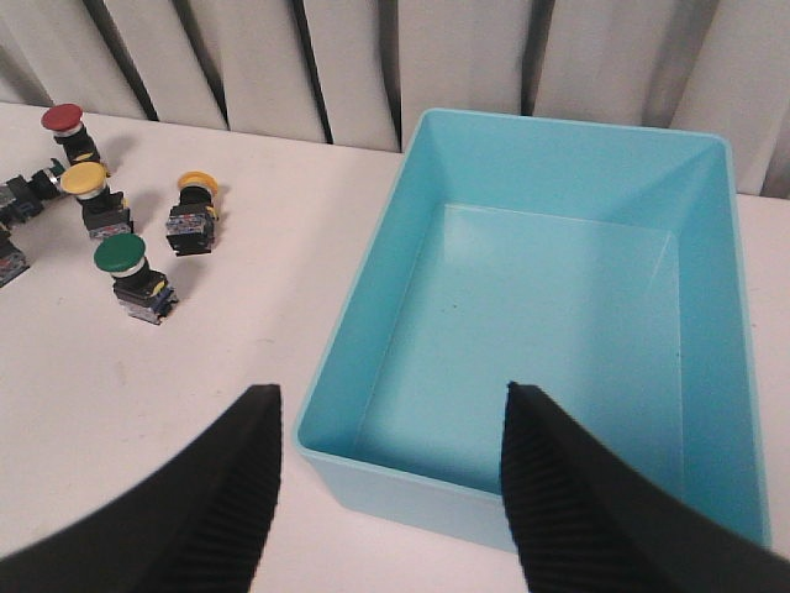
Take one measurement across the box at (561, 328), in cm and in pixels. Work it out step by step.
Actual span ~ 24.4 cm
Edges: (332, 335), (747, 323)
Span in the image = sqrt((747 - 332)**2 + (335 - 323)**2) = 415 px
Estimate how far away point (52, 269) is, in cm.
57.1
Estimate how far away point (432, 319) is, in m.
0.501
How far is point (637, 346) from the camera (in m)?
0.473
